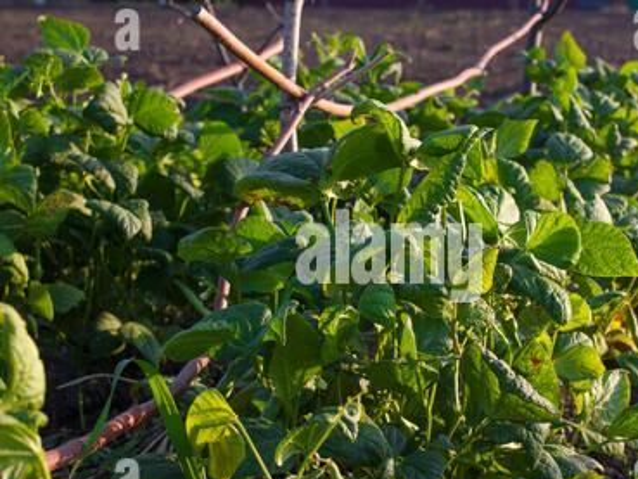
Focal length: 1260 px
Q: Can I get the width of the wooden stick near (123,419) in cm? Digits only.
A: 2
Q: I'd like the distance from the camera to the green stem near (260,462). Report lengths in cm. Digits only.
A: 131
